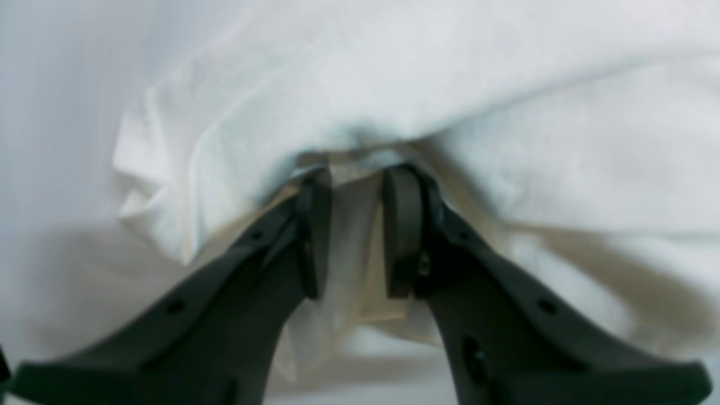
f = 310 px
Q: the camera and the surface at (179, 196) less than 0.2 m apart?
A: yes
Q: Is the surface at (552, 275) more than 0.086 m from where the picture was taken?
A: yes
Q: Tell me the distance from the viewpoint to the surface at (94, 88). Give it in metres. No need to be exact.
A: 0.14 m
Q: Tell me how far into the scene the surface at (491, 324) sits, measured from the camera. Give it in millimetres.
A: 66 mm
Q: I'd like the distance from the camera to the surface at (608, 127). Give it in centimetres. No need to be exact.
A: 11 cm
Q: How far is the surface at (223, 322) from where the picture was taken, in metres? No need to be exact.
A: 0.06 m
